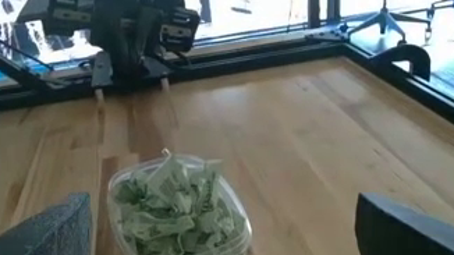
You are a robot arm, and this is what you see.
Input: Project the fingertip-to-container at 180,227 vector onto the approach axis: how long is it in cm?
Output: 19
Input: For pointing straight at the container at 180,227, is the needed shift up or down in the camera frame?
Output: down
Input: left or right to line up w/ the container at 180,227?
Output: left
